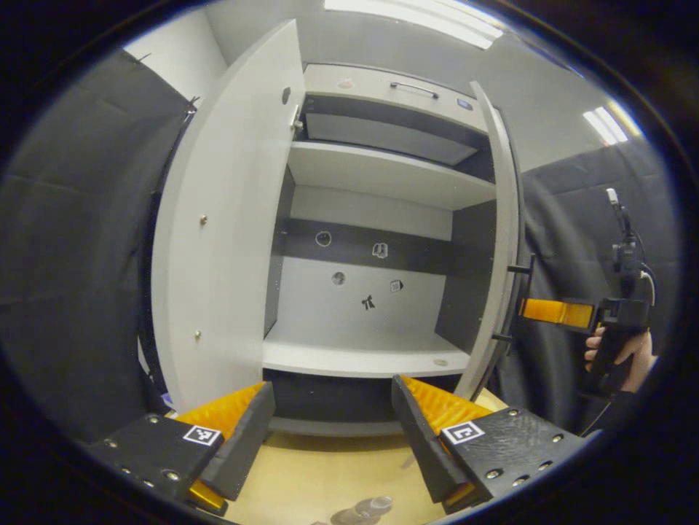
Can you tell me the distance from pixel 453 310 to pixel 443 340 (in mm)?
108

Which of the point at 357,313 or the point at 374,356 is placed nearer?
the point at 374,356

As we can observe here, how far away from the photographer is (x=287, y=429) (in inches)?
14.72

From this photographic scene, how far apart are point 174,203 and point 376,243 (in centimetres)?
56.3

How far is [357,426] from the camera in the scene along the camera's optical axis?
0.42 m

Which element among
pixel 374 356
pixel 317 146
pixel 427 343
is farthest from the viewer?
pixel 427 343

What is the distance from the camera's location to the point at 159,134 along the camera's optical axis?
2.091ft

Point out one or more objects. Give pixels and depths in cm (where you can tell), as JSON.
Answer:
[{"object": "cabinet", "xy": [369, 182], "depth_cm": 53.3}, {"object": "bottle", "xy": [361, 510]}, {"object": "wooden table", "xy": [325, 473]}]

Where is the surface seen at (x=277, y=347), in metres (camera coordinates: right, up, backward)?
(-0.152, -0.209, -0.456)

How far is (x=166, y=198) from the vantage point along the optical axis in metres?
0.10

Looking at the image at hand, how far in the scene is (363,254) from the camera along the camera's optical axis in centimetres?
63.8

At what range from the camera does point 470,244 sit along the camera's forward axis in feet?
1.93

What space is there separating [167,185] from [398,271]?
612 mm

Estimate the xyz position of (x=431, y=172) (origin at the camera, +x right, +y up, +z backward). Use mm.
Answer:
(169, 204, -419)

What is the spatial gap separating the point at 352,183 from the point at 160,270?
51.6cm

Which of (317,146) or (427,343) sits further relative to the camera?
(427,343)

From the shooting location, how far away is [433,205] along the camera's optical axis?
64.9 centimetres

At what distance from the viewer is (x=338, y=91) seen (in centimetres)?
38.6
